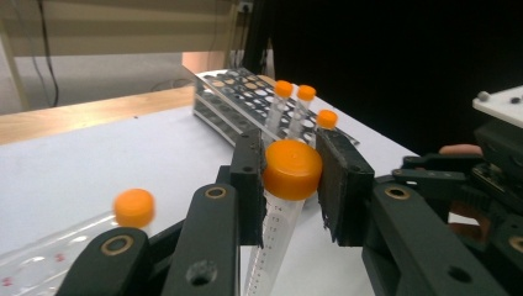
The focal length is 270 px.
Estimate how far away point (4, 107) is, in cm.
143.3
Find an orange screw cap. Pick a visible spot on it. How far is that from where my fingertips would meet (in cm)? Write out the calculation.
Where the fingertips would meet: at (285, 152), depth ≈ 11.2 cm
Orange screw cap: at (292, 169), depth ≈ 9.4 cm
Ahead = object depth − fingertip depth = 9.4 − 11.2 = -1.8 cm
Right of the fingertips ≈ 0.1 cm
Down from the fingertips ≈ 0.6 cm
Distance = √(ahead² + right² + down²) = √((-1.8)² + 0.1² + 0.6²) = 1.9 cm
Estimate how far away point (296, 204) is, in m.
0.107
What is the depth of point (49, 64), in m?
1.249
